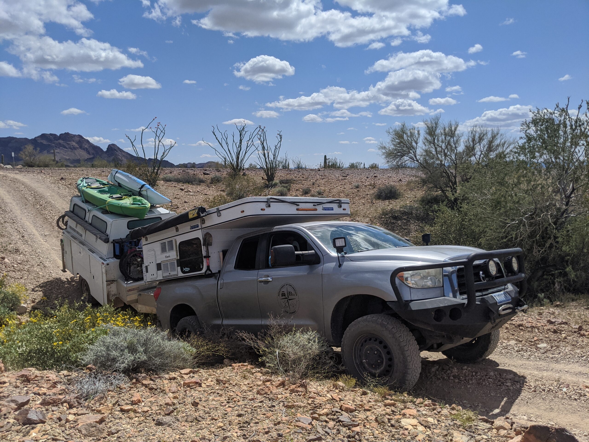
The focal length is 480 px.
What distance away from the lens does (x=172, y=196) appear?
2466cm

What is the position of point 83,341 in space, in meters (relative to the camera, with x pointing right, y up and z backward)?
(-2.42, -1.38, -5.45)

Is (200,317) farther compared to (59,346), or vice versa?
(200,317)

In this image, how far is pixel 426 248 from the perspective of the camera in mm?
5461

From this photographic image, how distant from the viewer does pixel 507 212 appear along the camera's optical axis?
1034 cm

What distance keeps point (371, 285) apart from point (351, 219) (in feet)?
50.0

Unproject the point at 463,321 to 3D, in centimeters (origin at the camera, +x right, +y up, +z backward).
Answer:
(162, -96, -456)

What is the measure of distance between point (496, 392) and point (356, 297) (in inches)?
70.3

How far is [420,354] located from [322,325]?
3.67 feet

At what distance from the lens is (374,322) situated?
4.83m

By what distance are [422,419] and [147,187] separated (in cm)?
968

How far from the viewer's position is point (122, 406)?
4.15 meters

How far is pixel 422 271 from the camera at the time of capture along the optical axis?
4.77 m

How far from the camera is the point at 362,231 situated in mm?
6293

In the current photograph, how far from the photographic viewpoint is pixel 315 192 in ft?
83.5

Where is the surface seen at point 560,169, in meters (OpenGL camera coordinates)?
(5.76, 1.12, -10.30)

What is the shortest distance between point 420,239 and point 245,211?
879cm

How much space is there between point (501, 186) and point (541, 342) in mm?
5055

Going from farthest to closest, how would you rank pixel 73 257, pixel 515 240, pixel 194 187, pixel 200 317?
pixel 194 187, pixel 73 257, pixel 515 240, pixel 200 317

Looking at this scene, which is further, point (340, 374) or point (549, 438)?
point (340, 374)

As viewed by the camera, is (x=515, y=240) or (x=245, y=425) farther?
(x=515, y=240)

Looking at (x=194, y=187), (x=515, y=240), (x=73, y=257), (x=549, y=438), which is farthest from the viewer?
(x=194, y=187)

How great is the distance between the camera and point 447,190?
18547mm
